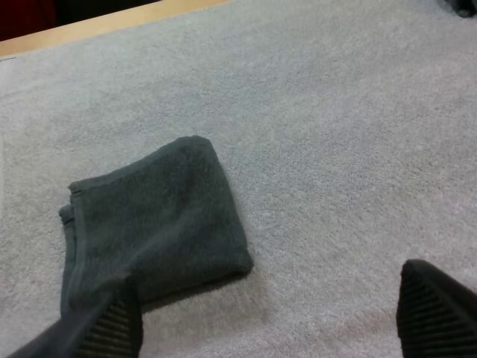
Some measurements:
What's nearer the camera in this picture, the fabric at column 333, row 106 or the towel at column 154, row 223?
towel
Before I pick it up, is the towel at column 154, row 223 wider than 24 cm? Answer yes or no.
No
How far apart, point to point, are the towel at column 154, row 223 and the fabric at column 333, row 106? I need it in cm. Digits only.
22
